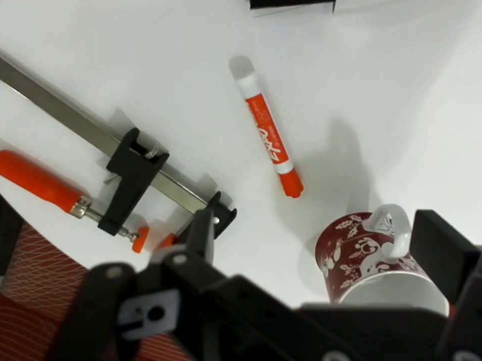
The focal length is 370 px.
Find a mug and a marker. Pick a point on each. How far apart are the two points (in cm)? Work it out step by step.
Mug: at (373, 275), depth: about 28.5 cm
Marker: at (242, 69), depth: about 30.5 cm
Offset across the image: about 19.4 cm
Depth offset = 30.5 - 28.5 = 2.0 cm
Distance = sqrt(offset across the image^2 + depth offset^2) = sqrt(19.4^2 + 2.0^2) = 19.5 cm
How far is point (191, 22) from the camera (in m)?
0.29
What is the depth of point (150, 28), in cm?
29.2
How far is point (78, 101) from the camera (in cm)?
32.0
